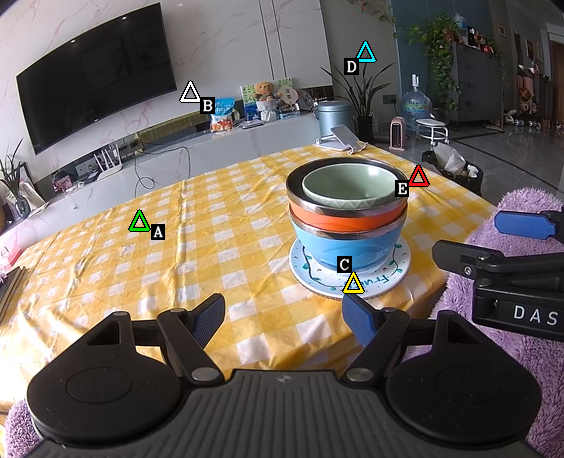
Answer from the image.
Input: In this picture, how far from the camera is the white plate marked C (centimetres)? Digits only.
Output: 27.5
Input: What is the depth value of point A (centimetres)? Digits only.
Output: 52.6
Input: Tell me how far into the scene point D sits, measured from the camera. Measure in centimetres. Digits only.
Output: 177.3
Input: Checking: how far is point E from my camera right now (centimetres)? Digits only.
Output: 49.7
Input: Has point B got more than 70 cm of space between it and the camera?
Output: yes
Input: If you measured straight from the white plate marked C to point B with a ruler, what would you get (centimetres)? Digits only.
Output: 180.8
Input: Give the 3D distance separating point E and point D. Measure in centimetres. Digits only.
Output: 197.3
